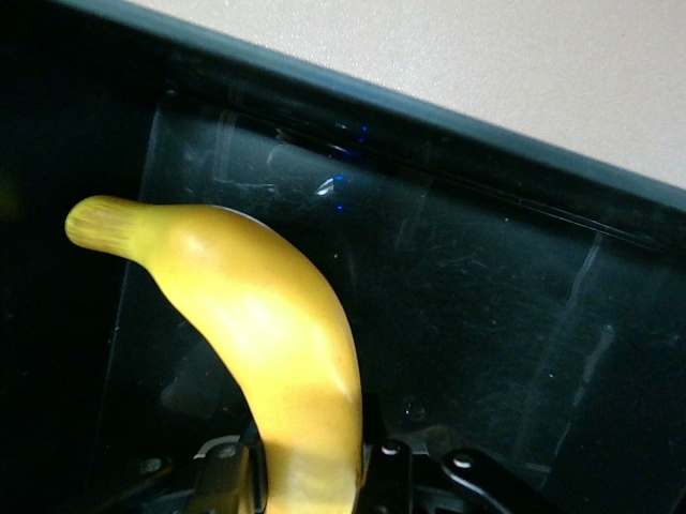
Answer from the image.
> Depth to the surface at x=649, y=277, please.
About 18.6 cm
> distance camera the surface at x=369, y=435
About 12.8 cm
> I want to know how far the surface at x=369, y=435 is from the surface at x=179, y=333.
About 11.1 cm
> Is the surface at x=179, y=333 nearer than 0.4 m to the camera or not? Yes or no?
Yes
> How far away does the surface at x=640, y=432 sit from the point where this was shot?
About 20.6 cm
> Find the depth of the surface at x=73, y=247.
About 14.8 cm
